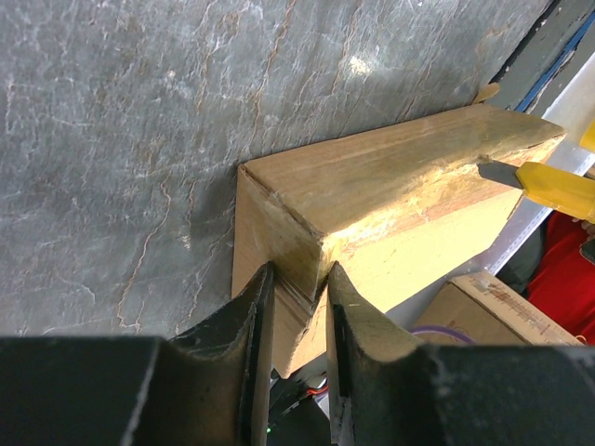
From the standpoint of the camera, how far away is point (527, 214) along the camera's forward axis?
54.7cm

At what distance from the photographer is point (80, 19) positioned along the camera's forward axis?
83 millimetres

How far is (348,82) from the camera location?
0.492ft

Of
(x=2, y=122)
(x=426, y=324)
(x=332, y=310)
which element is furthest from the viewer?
(x=426, y=324)

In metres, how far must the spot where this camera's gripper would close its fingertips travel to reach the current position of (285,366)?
0.048

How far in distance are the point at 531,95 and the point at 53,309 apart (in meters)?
0.328

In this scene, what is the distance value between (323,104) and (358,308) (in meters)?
0.089

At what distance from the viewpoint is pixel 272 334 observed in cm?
14.9

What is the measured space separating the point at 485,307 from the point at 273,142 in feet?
1.252

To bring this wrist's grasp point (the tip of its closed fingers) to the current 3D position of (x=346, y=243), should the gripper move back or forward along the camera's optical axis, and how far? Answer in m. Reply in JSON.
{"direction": "back", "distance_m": 0.025}

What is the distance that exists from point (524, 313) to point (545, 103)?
0.286 metres

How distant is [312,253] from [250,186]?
3.7 cm

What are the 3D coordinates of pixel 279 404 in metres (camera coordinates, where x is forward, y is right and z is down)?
(0.315, -0.020, 0.156)

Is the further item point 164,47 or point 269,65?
point 269,65

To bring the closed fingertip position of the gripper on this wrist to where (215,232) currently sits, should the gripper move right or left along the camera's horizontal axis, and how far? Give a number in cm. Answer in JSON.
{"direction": "left", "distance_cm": 3.5}

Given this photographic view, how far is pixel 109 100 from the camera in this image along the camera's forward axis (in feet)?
0.320

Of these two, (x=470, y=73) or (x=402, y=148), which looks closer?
(x=402, y=148)

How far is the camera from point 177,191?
0.129m

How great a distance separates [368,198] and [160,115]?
2.87 inches

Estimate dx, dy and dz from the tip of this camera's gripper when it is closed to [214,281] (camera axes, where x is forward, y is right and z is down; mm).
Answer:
(24, -41, 8)

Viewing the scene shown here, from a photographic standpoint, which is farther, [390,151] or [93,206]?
[390,151]

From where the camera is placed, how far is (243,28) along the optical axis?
10.8cm

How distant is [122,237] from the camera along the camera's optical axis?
126mm

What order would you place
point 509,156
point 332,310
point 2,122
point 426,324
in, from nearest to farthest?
point 2,122 → point 332,310 → point 509,156 → point 426,324

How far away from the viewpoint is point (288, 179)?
5.19 inches

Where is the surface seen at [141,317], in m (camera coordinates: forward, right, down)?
(0.157, -0.070, 0.040)

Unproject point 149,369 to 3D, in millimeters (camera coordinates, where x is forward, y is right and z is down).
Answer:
(38, -16, 15)
